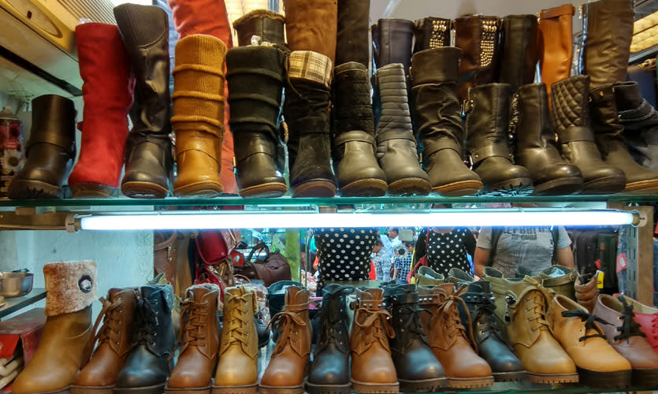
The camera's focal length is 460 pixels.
Of the black leather boot seen at x=149, y=100 and the spot at x=357, y=38, which lies nearer to the camera? The black leather boot seen at x=149, y=100.
How far does the camera sit from the lace-up boot seen at x=453, y=337 (inches)? Approximately 37.8 inches.
What's the depth to the tall black riding boot seen at x=256, y=117 (inches)? Approximately 36.5 inches.
How far does the camera sit from the spot at x=399, y=167 (inches)? Approximately 36.3 inches.
Can you tell how far the spot at x=433, y=186 is from the camera (inches)? Approximately 36.4 inches.
How far is the lace-up boot seen at x=453, y=337 away from the black leather boot seen at x=149, y=100 (inches)? Approximately 31.3 inches.
what is distance between the spot at x=357, y=38 and the tall black riding boot seen at x=256, y=117
Answer in inches. Approximately 13.2 inches.
Give me the direct distance from the spot at x=399, y=167 to the spot at x=49, y=140. Answer in inches. Approximately 27.7 inches.
